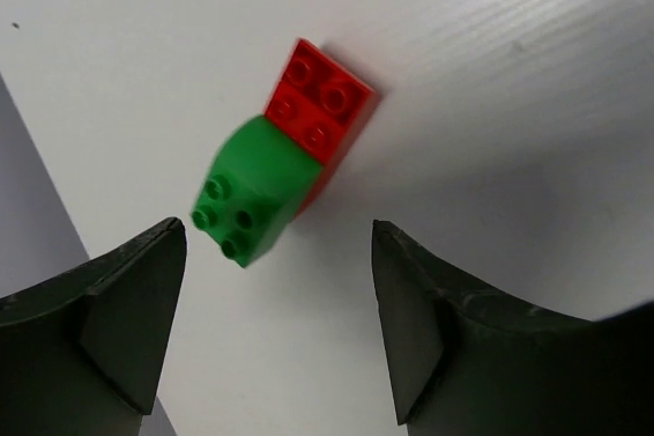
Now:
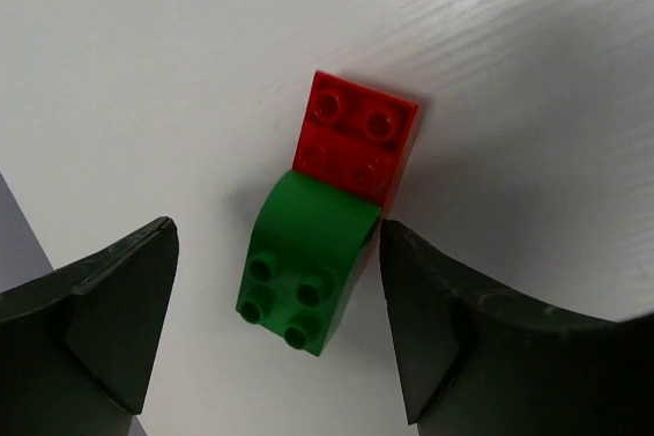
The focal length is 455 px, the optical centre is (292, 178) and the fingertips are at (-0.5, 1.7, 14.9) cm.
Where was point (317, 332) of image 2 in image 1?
[246, 249]
